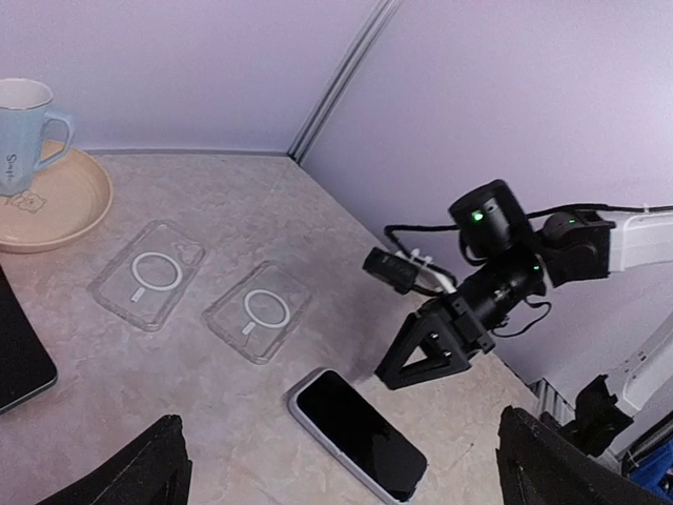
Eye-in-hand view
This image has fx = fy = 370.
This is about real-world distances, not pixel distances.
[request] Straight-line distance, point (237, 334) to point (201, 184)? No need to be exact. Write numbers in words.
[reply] twenty-seven centimetres
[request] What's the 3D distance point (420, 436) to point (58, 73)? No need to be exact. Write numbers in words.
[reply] sixty-one centimetres
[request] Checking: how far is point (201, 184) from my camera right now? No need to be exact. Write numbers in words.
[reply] fifty-two centimetres
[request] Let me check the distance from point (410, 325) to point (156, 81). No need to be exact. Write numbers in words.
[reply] forty-eight centimetres
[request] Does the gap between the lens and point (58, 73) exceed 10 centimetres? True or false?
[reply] true
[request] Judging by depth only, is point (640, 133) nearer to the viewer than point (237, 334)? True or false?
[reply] false
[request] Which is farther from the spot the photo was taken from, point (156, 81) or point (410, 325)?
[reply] point (156, 81)
